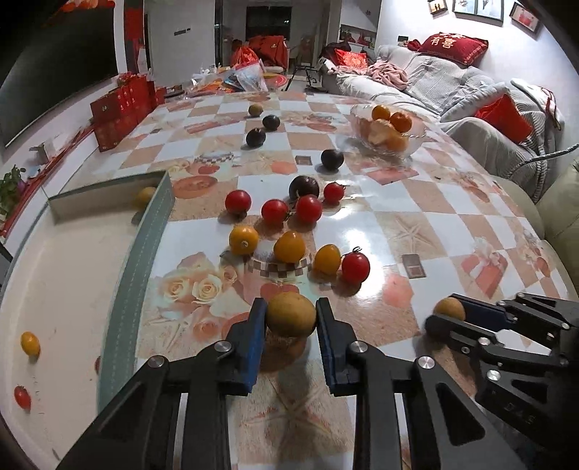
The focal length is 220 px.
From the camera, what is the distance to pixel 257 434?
8.8 centimetres

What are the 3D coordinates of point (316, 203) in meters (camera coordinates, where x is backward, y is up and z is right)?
(-0.179, 0.036, 0.020)

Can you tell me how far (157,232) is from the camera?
15.4cm

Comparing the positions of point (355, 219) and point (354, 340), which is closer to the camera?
point (354, 340)

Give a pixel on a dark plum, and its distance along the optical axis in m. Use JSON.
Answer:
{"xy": [304, 186], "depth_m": 0.190}

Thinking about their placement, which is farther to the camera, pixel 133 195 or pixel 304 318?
pixel 133 195

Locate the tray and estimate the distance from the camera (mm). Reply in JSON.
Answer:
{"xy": [141, 260], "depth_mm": 125}

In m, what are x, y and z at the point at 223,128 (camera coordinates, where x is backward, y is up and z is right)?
(-0.317, 0.195, -0.112)

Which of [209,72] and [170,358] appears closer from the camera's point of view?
[170,358]

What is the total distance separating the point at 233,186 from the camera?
0.216 meters

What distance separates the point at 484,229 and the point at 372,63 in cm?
273.0

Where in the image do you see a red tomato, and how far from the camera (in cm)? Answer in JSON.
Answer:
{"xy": [355, 267], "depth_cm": 14.5}

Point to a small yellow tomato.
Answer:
(30,344)

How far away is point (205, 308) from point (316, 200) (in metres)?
0.119

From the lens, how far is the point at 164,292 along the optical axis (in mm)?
139

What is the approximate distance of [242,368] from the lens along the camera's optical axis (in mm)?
70

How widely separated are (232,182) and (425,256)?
0.203 metres

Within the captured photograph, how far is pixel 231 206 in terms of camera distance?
7.06 inches

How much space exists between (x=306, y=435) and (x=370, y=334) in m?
0.075

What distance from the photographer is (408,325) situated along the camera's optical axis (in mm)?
135

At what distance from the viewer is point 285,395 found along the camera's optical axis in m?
0.106
